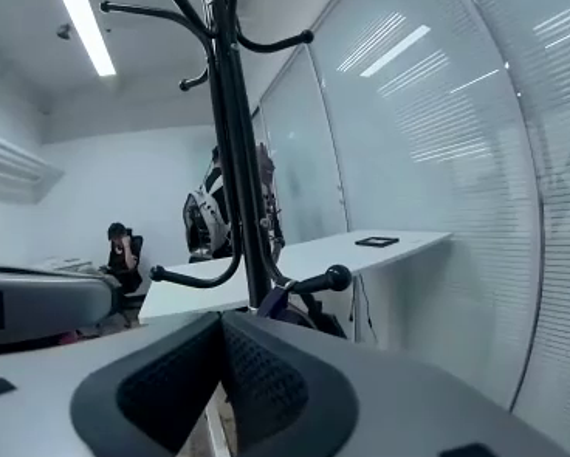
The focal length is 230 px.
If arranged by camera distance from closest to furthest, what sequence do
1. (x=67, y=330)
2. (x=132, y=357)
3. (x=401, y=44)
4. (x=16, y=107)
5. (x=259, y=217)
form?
1. (x=132, y=357)
2. (x=67, y=330)
3. (x=259, y=217)
4. (x=401, y=44)
5. (x=16, y=107)

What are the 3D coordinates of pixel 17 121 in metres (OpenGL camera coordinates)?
(-3.056, 1.228, -1.426)

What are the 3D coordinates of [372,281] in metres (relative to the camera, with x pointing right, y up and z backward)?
(0.533, -0.318, -1.434)

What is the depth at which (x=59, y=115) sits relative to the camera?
197.2cm

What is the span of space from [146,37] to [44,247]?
9.491ft

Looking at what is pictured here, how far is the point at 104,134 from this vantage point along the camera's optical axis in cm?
228.4

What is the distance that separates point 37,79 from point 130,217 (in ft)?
7.37

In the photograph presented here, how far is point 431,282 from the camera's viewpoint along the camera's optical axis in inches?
42.43

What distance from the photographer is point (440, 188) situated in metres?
0.96

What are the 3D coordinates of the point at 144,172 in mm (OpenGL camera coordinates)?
(-1759, 702, -2550)

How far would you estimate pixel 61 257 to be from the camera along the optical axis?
6.519 feet

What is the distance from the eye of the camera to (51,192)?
1992 millimetres

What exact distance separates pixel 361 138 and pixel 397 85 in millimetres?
359

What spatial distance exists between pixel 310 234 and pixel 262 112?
144.7 centimetres

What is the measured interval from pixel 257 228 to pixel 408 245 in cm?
81.6

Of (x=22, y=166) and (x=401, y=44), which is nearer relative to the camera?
(x=401, y=44)

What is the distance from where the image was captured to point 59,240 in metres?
2.06

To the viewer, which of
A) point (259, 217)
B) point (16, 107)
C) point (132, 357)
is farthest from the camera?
point (16, 107)

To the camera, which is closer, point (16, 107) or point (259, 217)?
point (259, 217)

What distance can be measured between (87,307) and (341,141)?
5.105ft

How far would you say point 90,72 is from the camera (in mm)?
1870

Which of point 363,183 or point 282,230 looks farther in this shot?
point 282,230

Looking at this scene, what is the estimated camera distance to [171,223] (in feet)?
8.88
